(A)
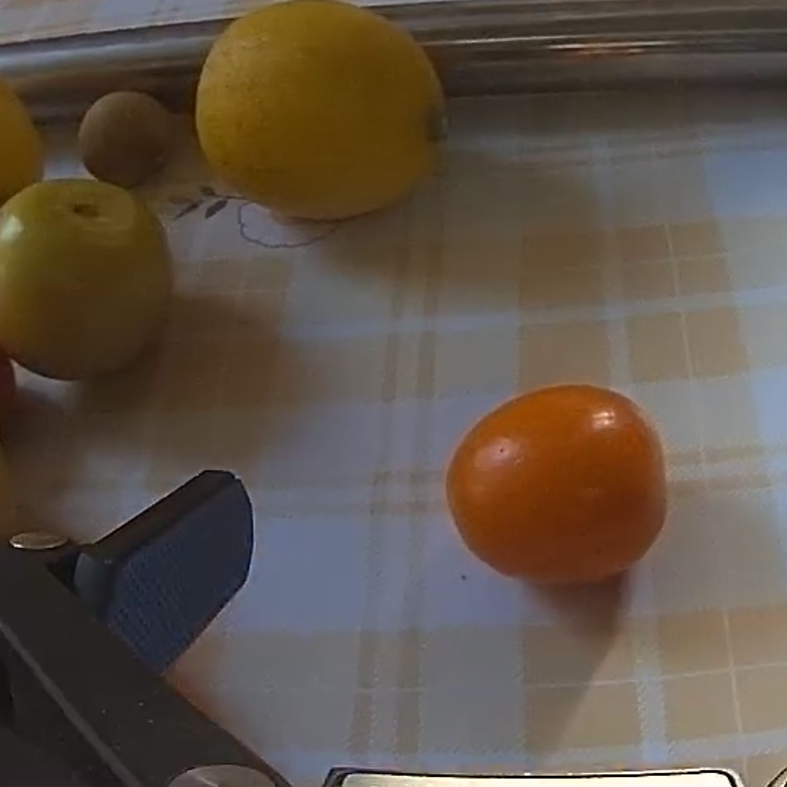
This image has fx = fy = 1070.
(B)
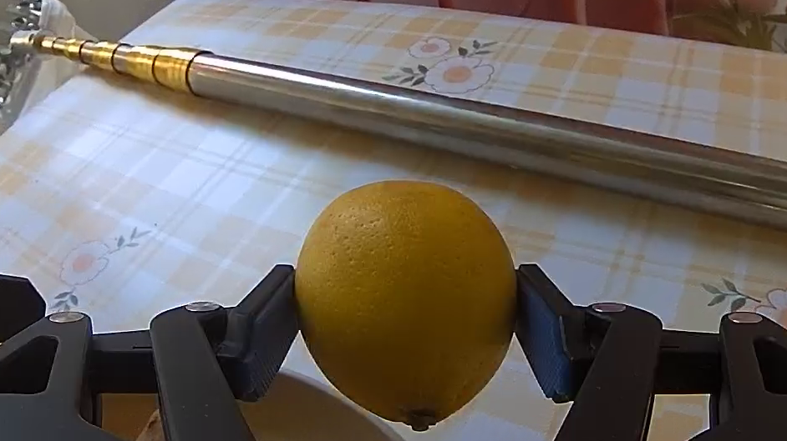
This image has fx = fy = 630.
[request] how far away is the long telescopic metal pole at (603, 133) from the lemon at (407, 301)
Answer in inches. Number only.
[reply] 6.5
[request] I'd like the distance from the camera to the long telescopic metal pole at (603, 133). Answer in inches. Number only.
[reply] 10.2
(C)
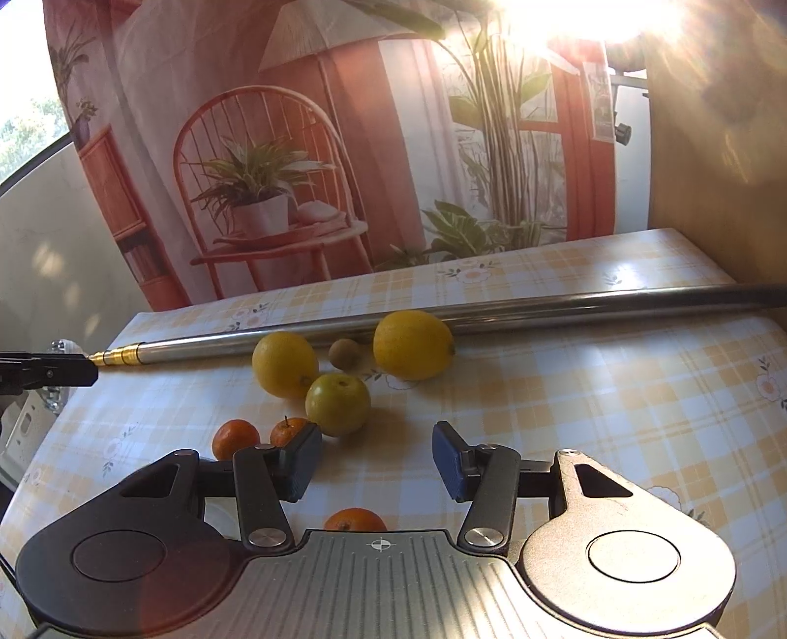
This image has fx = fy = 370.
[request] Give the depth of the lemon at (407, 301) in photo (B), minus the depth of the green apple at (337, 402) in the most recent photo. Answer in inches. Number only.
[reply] -5.1
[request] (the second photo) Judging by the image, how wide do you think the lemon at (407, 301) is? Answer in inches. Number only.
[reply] 1.9
